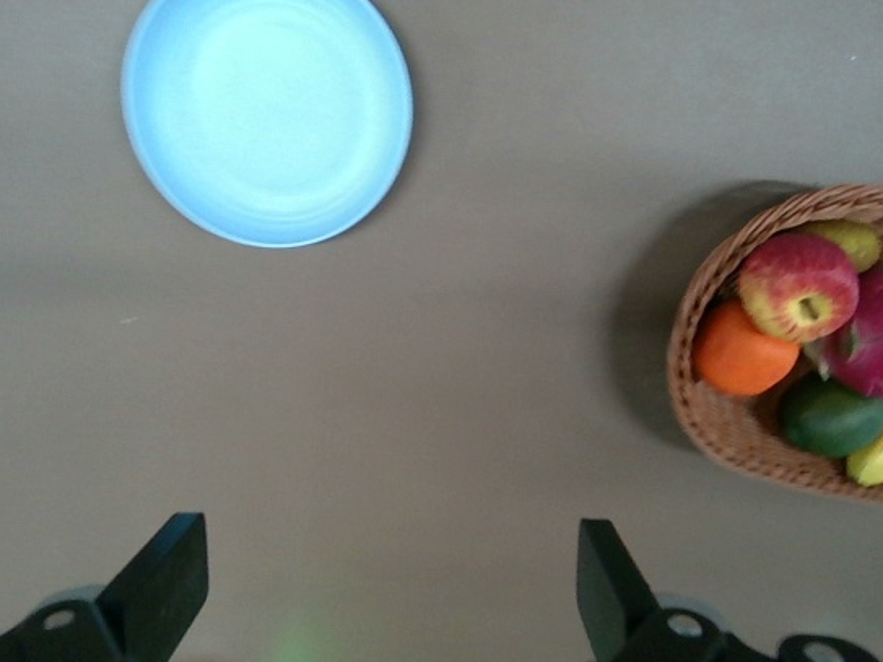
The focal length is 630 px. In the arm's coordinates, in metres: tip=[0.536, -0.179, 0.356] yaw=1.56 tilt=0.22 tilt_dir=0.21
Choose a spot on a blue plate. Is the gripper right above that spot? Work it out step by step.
Blue plate: at (267, 93)
Where the gripper would land: (397, 262)
Error right in the picture ≈ -0.090 m
Error up in the picture ≈ 0.131 m
Picture right, in the arm's axes = (cos(yaw), sin(yaw)) = (cos(1.56), sin(1.56)) = (0.011, 1.000)
Picture up, in the arm's axes = (-sin(yaw), cos(yaw)) = (-1.000, 0.011)
Move = error right * picture right + error up * picture up = -0.090 * (0.011, 1.000) + 0.131 * (-1.000, 0.011) = (-0.132, -0.089) m
Goal = tip + move = (0.536, -0.179) + (-0.132, -0.089) = (0.404, -0.268) m
Length of the move = sqrt((-0.132)^2 + (-0.089)^2) = 0.159 m
Lined up (within 0.02 m)? 0.159 >= 0.02, so no
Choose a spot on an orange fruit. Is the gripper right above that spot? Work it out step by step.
Orange fruit: at (737, 357)
Where the gripper would land: (397, 262)
Error right in the picture ≈ 0.248 m
Error up in the picture ≈ -0.059 m
Picture right, in the arm's axes = (cos(yaw), sin(yaw)) = (cos(1.56), sin(1.56)) = (0.011, 1.000)
Picture up, in the arm's axes = (-sin(yaw), cos(yaw)) = (-1.000, 0.011)
Move = error right * picture right + error up * picture up = 0.248 * (0.011, 1.000) + (-0.059) * (-1.000, 0.011) = (0.062, 0.247) m
Goal = tip + move = (0.536, -0.179) + (0.062, 0.247) = (0.598, 0.068) m
Length of the move = sqrt(0.062^2 + 0.247^2) = 0.255 m
Lined up (within 0.02 m)? 0.255 >= 0.02, so no
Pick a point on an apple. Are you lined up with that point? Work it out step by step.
Apple: at (797, 280)
Where the gripper would land: (397, 262)
Error right in the picture ≈ 0.261 m
Error up in the picture ≈ 0.007 m (as if seen from straight overhead; perspective puts the point's pixel below the landing spot)
Picture right, in the arm's axes = (cos(yaw), sin(yaw)) = (cos(1.56), sin(1.56)) = (0.011, 1.000)
Picture up, in the arm's axes = (-sin(yaw), cos(yaw)) = (-1.000, 0.011)
Move = error right * picture right + error up * picture up = 0.261 * (0.011, 1.000) + 0.007 * (-1.000, 0.011) = (-0.004, 0.261) m
Goal = tip + move = (0.536, -0.179) + (-0.004, 0.261) = (0.532, 0.082) m
Length of the move = sqrt((-0.004)^2 + 0.261^2) = 0.261 m
Lined up (within 0.02 m)? 0.261 >= 0.02, so no
